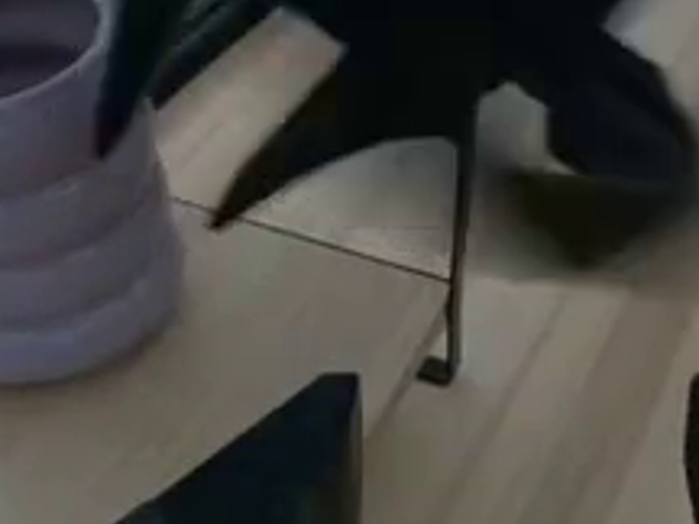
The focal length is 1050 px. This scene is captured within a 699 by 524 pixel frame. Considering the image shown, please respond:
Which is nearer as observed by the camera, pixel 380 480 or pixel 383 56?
pixel 383 56

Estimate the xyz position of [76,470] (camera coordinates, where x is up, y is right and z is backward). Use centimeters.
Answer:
(-6.1, -7.9, -31.4)

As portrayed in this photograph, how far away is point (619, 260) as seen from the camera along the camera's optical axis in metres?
0.43

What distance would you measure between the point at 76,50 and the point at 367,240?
0.16m

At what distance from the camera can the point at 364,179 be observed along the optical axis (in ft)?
1.57

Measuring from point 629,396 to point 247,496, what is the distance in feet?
1.07

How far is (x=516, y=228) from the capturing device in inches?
17.75

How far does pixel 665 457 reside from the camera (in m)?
0.36

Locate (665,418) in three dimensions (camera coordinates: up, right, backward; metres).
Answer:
(-0.057, 0.115, -0.373)

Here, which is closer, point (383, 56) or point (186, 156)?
point (383, 56)

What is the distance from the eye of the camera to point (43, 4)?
320 mm

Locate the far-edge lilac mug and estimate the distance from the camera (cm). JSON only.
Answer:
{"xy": [1, 173], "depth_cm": 27.9}

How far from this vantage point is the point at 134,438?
322mm

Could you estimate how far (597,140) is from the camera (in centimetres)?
22.0

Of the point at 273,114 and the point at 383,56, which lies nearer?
the point at 383,56

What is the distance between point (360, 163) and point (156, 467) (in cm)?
21.3

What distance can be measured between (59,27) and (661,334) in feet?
0.80

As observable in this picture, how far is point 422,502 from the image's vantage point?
35.2 centimetres
